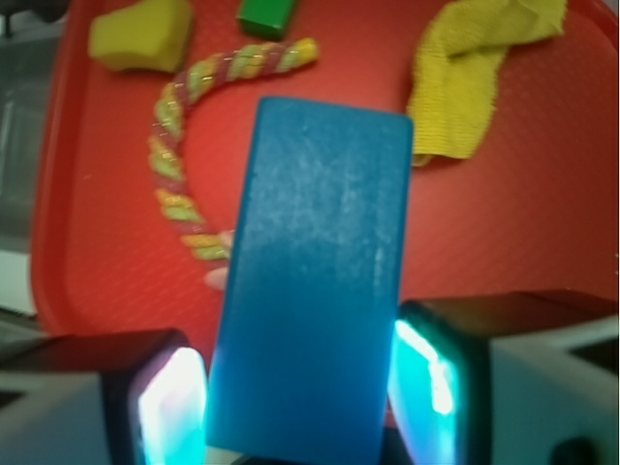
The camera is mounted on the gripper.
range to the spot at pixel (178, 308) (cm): 20.5
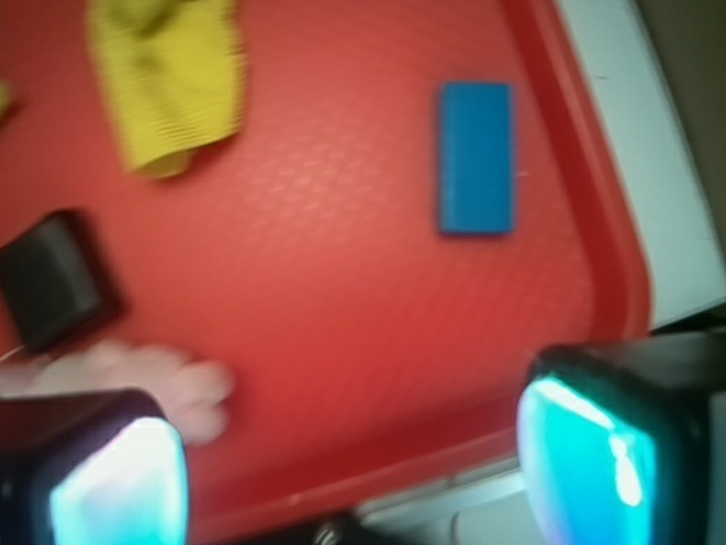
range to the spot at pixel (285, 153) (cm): 20.0
